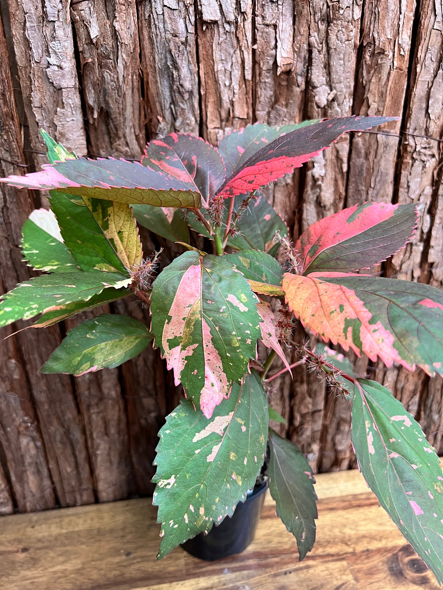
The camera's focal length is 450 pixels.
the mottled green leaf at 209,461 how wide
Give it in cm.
9.8 centimetres.
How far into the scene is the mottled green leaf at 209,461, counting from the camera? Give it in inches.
16.1 inches.
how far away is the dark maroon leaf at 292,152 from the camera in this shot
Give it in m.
0.339 metres.
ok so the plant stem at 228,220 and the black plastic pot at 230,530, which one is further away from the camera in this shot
The black plastic pot.
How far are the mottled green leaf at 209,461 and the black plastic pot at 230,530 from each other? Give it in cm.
17.5 centimetres.
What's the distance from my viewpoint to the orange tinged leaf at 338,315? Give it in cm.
31.4 centimetres.
